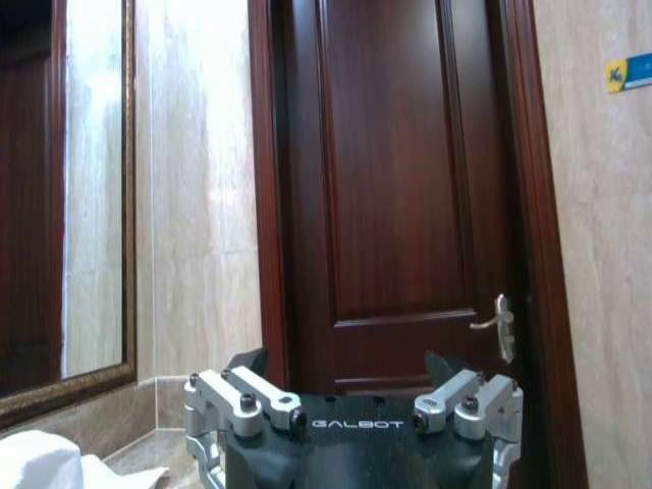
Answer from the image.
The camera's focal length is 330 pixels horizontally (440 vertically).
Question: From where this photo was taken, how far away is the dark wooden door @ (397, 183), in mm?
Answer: 1032 mm

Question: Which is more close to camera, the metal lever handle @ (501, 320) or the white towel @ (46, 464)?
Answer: the white towel

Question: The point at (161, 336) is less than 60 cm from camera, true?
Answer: no

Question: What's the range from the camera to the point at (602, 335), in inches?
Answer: 31.7 in

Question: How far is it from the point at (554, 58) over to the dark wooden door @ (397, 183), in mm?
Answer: 479 mm

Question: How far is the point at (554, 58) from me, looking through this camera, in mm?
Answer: 880 mm

